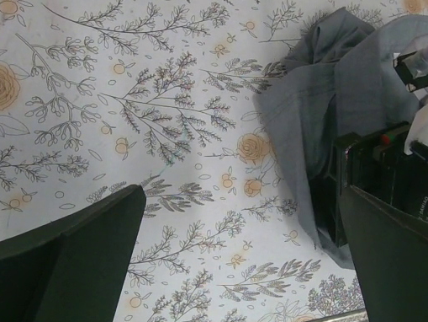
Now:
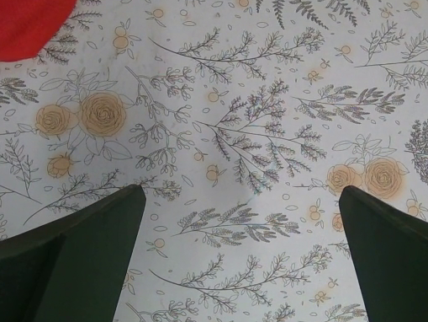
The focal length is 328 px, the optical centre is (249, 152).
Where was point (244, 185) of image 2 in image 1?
[155, 157]
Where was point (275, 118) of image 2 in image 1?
[184, 90]
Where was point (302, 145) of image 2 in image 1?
[212, 116]
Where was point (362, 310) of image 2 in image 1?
[276, 268]
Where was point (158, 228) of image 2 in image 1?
[64, 205]
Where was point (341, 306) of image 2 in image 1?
[256, 266]
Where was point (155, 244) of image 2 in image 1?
hidden
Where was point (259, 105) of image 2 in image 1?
[167, 78]
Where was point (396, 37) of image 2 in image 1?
[295, 15]
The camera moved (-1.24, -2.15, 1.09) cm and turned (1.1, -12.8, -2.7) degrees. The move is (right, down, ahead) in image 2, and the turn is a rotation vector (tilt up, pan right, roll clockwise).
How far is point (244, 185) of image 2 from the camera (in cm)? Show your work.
Same point in image 1: (155, 157)
Lens distortion: small
With the camera's turn undone = (155, 157) rotated by (-1.1, 12.8, 2.7) degrees = (230, 160)
Disparity in y = 160 - 185 = -25 px
Pixels from centre = 160 - 152 = 8 px
Depth = (focal length * move down - pixels from centre * move ahead) / disparity = (328 * (-2.15) - 8 * 1.09) / (-25) = (-705.2 - 8.72) / (-25) = -713.92 / (-25) = 28.6 cm
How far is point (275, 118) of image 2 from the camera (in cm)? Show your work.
Same point in image 1: (184, 90)
Lens distortion: small
With the camera's turn undone = (184, 90) rotated by (-1.1, 12.8, 2.7) degrees = (261, 96)
Disparity in y = 96 - 118 = -22 px
Pixels from centre = 96 - 152 = -56 px
Depth = (focal length * move down - pixels from centre * move ahead) / disparity = (328 * (-2.15) - (-56) * 1.09) / (-22) = (-705.2 - (-61.04)) / (-22) = -644.16 / (-22) = 29.3 cm
